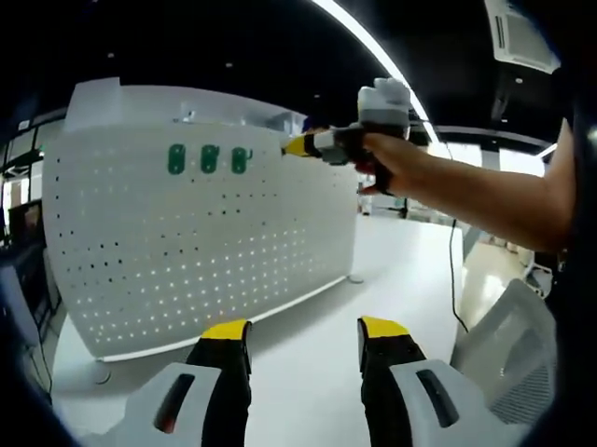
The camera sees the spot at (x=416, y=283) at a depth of 530 mm.
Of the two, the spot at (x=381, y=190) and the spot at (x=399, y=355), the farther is the spot at (x=381, y=190).
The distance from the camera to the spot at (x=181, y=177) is 242 mm.
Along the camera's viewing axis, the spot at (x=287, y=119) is 2661 mm out.
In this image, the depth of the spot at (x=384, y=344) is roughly 74 mm.
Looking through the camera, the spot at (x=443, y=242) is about 989 mm away.
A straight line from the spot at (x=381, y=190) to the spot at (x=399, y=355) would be 217 mm long.
